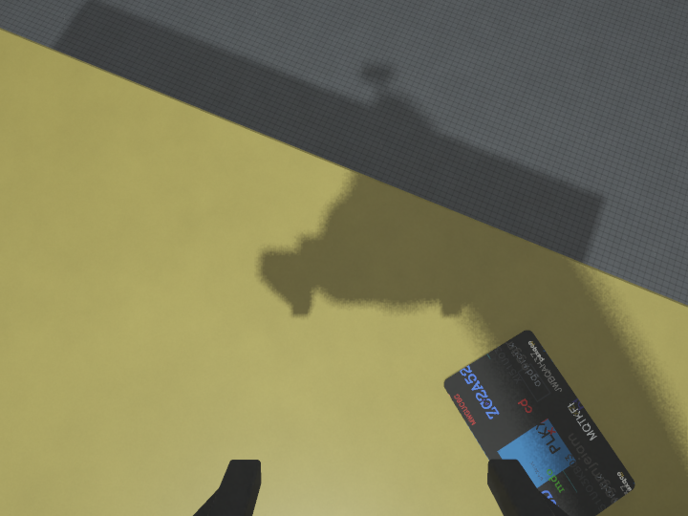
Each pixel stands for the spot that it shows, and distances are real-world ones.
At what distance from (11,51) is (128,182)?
0.119 metres

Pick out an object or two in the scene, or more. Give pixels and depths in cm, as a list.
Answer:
- card [539,426]: 22.6 cm

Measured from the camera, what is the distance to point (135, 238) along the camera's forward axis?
9.89 inches

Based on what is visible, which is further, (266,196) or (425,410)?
(266,196)

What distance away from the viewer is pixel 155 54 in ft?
4.132

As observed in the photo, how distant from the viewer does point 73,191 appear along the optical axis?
0.258 metres

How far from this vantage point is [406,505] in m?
0.217

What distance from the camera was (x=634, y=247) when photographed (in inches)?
44.18

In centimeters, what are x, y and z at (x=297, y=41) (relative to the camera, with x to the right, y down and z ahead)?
(-12.7, -59.2, 127.4)

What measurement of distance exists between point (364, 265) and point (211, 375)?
0.096 m

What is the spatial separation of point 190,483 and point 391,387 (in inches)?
4.14

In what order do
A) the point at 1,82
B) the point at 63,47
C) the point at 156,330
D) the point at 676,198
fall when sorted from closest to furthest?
the point at 156,330, the point at 1,82, the point at 676,198, the point at 63,47

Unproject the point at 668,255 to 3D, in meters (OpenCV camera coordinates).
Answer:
(0.778, -0.006, 1.118)

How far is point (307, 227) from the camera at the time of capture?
0.831 ft

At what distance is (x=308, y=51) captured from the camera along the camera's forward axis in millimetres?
1266

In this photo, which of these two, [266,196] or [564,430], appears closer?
[564,430]

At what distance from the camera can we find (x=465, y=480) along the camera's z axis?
8.68 inches

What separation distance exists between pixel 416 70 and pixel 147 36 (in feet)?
2.422
